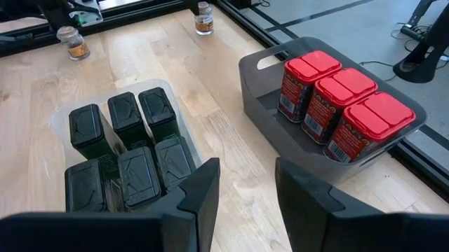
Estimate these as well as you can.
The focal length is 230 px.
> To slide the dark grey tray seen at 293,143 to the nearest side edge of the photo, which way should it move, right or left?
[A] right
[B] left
A
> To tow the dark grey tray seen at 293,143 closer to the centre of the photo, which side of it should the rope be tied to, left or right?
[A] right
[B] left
B
